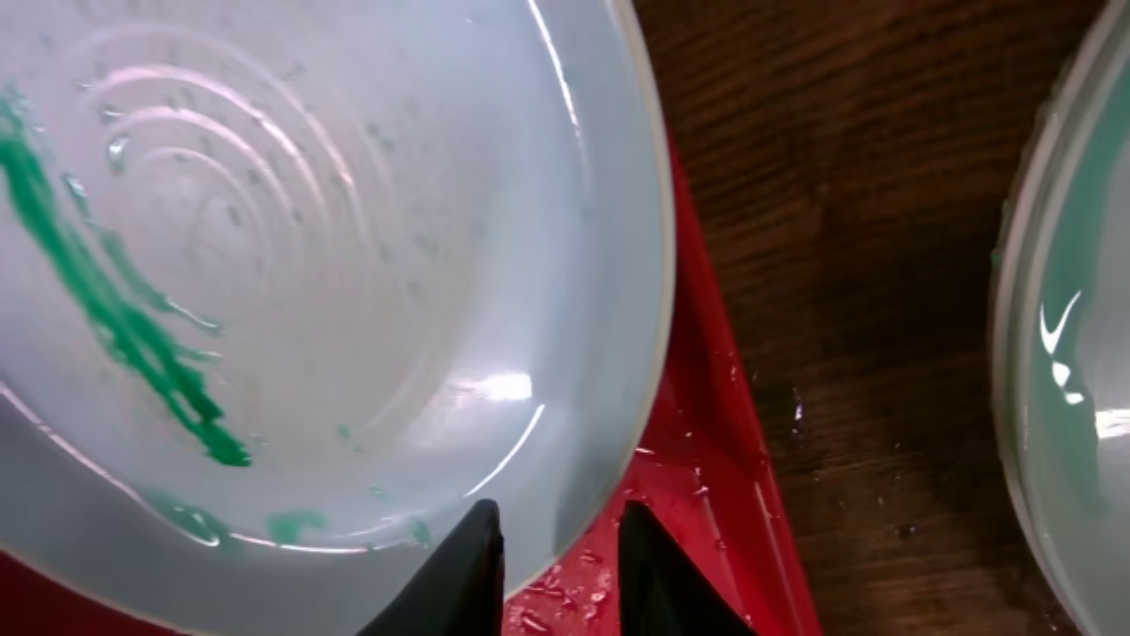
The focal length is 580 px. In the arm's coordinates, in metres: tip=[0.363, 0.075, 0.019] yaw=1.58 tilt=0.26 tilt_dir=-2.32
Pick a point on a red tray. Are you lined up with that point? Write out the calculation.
Red tray: pixel (700, 470)
Going straight down, the gripper lands at: (578, 467)
Gap right in the image ≈ 0.024 m
Gap up in the image ≈ -0.003 m
Image right, in the arm's axes = (cos(yaw), sin(yaw)) = (cos(1.58), sin(1.58)) = (-0.009, 1.000)
Image up, in the arm's axes = (-sin(yaw), cos(yaw)) = (-1.000, -0.009)
Move = gap right × image right + gap up × image up = 0.024 × (-0.009, 1.000) + (-0.003) × (-1.000, -0.009) = (0.003, 0.024) m
Target = tip + move = (0.363, 0.075) + (0.003, 0.024) = (0.366, 0.099) m
Length of the move = √(0.003² + 0.024²) = 0.024 m
Lined up (within 0.02 m)? 0.024 ≥ 0.02, so no
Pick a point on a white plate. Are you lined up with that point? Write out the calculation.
White plate: pixel (366, 168)
Going straight down, the gripper lands at: (578, 467)
Gap right in the image ≈ -0.041 m
Gap up in the image ≈ 0.057 m
Image right, in the arm's axes = (cos(yaw), sin(yaw)) = (cos(1.58), sin(1.58)) = (-0.009, 1.000)
Image up, in the arm's axes = (-sin(yaw), cos(yaw)) = (-1.000, -0.009)
Move = gap right × image right + gap up × image up = -0.041 × (-0.009, 1.000) + 0.057 × (-1.000, -0.009) = (-0.057, -0.042) m
Target = tip + move = (0.363, 0.075) + (-0.057, -0.042) = (0.306, 0.033) m
Length of the move = √((-0.057)² + (-0.042)²) = 0.071 m
Lined up (within 0.02 m)? 0.071 ≥ 0.02, so no
